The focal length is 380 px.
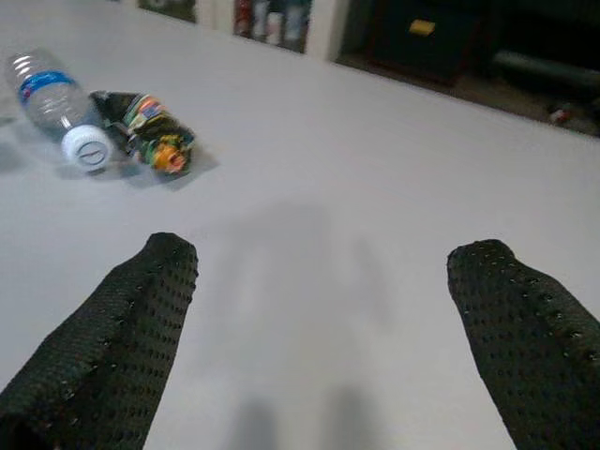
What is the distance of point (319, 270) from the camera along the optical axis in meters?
0.235

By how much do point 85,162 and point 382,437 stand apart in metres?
0.253

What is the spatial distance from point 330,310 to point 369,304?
0.025m

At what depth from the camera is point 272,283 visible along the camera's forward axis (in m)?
0.221

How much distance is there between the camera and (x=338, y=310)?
21.3 centimetres

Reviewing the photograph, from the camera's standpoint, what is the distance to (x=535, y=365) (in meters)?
0.066

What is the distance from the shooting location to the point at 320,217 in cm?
27.5

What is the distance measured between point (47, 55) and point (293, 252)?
0.925 ft

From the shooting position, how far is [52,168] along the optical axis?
0.282 metres

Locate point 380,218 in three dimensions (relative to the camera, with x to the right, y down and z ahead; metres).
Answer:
(0.062, -0.002, 0.285)

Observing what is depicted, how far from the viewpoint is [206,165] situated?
12.17 inches

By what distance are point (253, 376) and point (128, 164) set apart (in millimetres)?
202

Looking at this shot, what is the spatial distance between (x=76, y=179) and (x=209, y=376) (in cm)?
18.9

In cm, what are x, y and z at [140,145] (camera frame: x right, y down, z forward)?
(-11.1, -5.3, 26.7)

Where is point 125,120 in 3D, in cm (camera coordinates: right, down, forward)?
(-14.1, -8.2, 30.9)

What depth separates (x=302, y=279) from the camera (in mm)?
227

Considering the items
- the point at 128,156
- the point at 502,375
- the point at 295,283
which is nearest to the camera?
the point at 502,375

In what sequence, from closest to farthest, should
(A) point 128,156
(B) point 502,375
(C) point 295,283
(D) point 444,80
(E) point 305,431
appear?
(B) point 502,375 → (E) point 305,431 → (C) point 295,283 → (A) point 128,156 → (D) point 444,80

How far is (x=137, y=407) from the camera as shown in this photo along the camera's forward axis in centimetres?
6.8

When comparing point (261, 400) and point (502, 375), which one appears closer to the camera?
point (502, 375)

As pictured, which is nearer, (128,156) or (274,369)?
(274,369)

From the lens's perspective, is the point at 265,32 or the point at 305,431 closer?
the point at 305,431

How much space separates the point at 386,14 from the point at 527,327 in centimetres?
98.5
